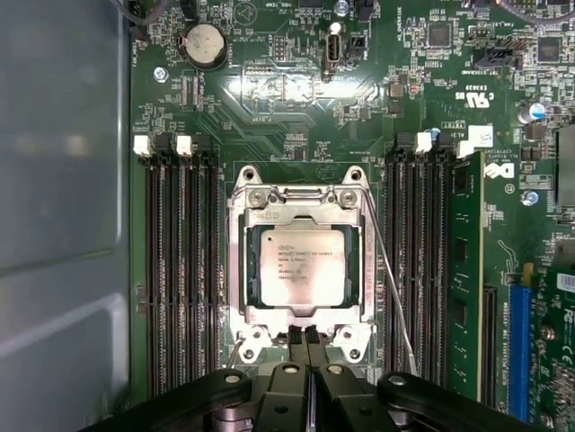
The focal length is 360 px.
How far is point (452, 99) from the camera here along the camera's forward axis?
189 millimetres

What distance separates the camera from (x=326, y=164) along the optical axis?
0.619ft

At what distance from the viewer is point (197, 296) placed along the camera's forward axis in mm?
188

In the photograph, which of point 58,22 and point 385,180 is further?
point 385,180

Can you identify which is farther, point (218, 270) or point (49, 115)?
point (218, 270)

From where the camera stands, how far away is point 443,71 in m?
0.19

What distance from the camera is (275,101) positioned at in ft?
0.62

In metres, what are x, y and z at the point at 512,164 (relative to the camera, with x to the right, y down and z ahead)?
(0.122, -0.031, 0.189)

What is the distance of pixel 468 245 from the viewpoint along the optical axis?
16.6cm

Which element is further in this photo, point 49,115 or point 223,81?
point 223,81

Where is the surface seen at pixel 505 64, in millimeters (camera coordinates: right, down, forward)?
(116, -84, 187)

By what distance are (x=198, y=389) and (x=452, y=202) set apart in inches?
5.87

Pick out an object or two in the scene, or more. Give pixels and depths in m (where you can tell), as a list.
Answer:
- thin wire lever [392, 281]
- green motherboard [270, 100]: 0.188 m
- cpu [301, 265]: 0.181 m
- metal-framed socket [244, 271]: 0.187 m
- green memory stick [464, 271]: 0.170 m

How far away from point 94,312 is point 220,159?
0.10m

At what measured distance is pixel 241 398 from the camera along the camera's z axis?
0.336 ft

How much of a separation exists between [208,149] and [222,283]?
0.227ft

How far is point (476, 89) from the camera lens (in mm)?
189

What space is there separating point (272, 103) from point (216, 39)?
0.04m
